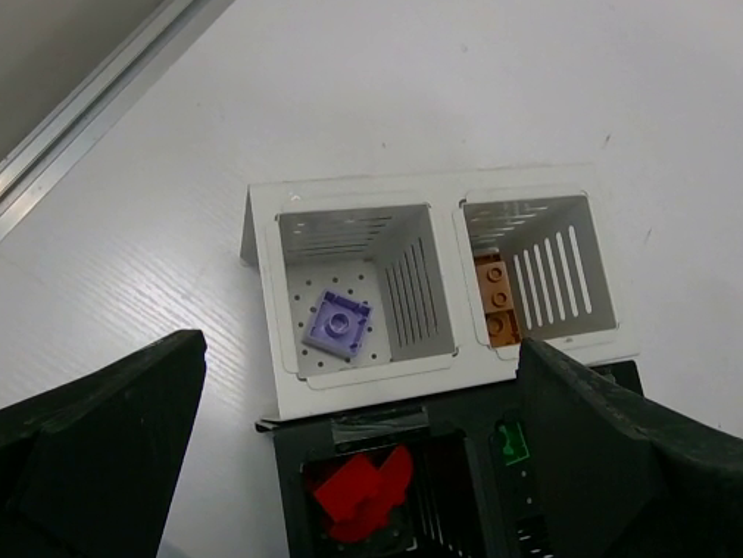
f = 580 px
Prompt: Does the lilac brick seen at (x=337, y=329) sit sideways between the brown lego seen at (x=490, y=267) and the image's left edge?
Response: Yes.

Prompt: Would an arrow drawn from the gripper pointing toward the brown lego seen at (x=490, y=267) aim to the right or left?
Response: Right.

